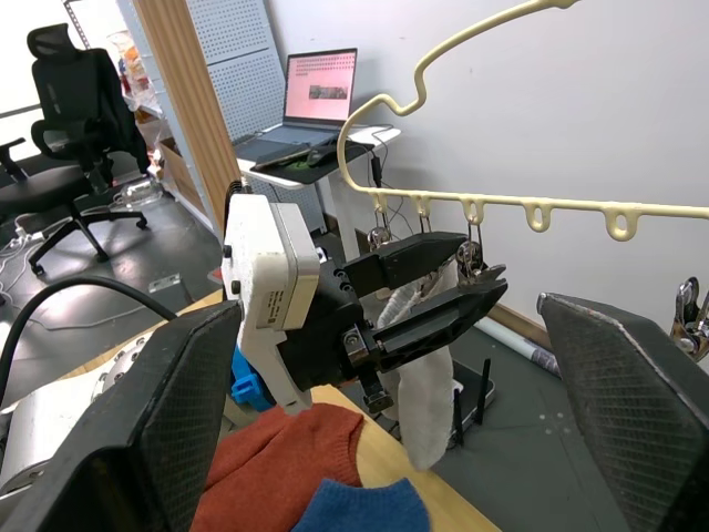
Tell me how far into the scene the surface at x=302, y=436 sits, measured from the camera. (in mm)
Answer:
415 mm
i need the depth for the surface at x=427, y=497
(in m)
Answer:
0.358 m
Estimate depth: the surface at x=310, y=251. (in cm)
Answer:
14.7 cm
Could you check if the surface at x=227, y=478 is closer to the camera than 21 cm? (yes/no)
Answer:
no
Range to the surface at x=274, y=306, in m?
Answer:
0.149 m
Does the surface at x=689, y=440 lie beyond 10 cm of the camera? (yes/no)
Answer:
no
